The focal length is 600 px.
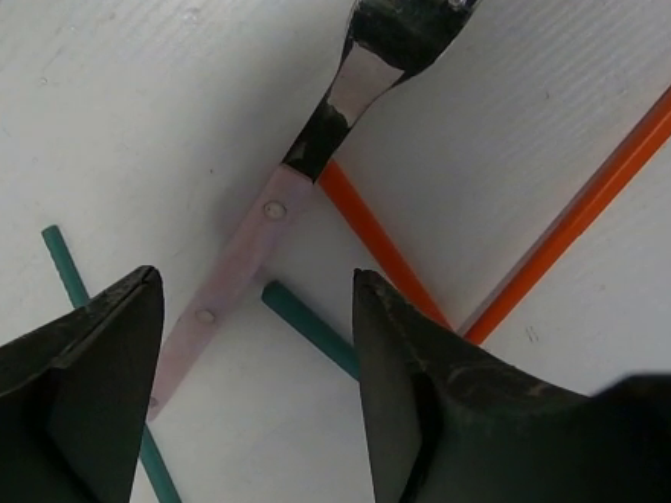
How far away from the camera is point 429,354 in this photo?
0.305 feet

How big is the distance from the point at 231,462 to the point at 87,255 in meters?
0.10

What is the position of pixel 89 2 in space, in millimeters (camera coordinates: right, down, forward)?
(-66, -67, 151)

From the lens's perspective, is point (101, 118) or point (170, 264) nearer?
point (101, 118)

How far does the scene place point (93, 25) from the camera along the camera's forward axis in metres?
0.15

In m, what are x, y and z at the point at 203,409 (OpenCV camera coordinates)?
(-0.049, 0.058, 0.220)

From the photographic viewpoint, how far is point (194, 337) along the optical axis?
0.20 m

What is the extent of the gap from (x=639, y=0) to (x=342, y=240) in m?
0.10

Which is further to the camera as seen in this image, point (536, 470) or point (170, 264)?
point (170, 264)

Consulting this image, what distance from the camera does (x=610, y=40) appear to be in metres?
0.16

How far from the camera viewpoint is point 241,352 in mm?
207

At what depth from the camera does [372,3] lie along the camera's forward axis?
134 mm

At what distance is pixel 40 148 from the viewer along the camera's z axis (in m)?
0.17

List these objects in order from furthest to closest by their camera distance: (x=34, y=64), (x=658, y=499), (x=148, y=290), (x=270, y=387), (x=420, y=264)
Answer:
(x=270, y=387)
(x=420, y=264)
(x=34, y=64)
(x=148, y=290)
(x=658, y=499)

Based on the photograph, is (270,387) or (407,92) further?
(270,387)

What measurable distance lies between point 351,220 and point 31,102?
10.0cm

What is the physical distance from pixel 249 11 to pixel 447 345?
0.338 ft

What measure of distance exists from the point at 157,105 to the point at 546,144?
109mm

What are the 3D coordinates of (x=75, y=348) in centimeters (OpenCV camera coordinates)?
(-4.0, 1.5, 9.0)

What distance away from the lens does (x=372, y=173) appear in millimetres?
174

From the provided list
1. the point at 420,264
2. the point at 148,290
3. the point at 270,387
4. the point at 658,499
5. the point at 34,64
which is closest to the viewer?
the point at 658,499

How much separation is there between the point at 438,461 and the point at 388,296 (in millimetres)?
53

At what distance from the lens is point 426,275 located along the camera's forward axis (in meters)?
0.19
